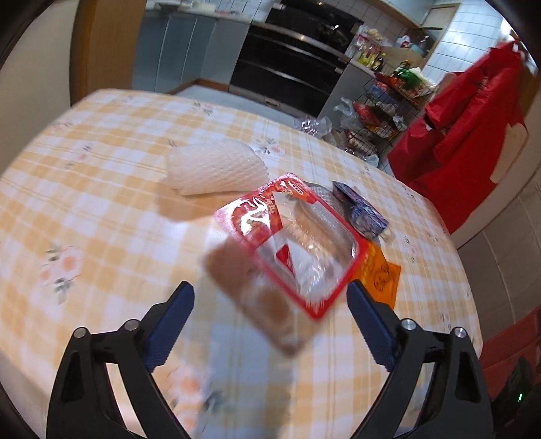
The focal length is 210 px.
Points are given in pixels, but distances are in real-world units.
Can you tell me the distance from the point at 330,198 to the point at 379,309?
0.250 m

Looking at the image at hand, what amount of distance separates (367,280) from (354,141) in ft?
4.416

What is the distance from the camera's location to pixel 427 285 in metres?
0.324

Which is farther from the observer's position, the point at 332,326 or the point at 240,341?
the point at 332,326

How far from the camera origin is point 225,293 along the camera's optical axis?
197mm

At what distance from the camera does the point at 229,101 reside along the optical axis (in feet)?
5.193

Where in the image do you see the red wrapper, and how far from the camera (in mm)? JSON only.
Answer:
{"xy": [291, 243], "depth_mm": 206}

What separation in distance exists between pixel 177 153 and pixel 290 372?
0.890 feet

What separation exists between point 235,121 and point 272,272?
35.5cm

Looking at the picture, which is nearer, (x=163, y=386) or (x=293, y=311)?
(x=163, y=386)

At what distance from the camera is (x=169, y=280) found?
182 millimetres

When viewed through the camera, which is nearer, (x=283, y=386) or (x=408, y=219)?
(x=283, y=386)

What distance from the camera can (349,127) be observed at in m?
1.350

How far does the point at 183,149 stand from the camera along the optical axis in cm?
22.5

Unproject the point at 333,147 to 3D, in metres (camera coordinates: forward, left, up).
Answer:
(0.499, -0.167, 0.201)

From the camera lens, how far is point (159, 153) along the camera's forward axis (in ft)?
0.901

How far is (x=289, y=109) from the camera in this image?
5.885ft

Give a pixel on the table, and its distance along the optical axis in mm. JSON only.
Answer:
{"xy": [101, 189], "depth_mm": 203}

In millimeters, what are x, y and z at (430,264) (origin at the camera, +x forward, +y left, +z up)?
(373, -379, -93)
